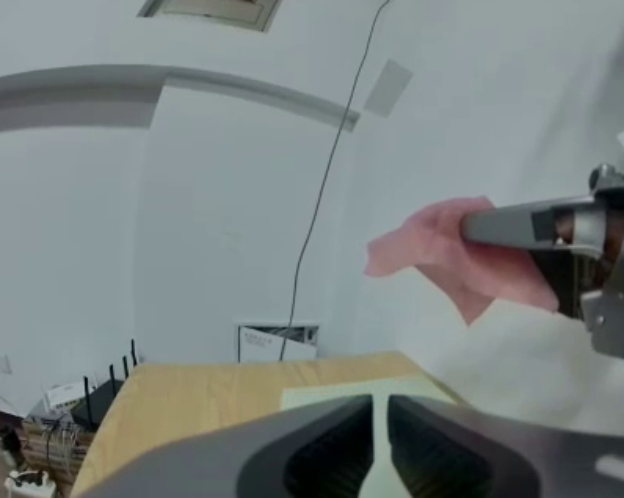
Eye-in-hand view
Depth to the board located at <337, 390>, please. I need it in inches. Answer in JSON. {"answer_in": 11.8}
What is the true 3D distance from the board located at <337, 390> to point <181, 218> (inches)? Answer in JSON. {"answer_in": 26.8}
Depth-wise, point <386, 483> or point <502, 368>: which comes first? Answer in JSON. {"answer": "point <386, 483>"}
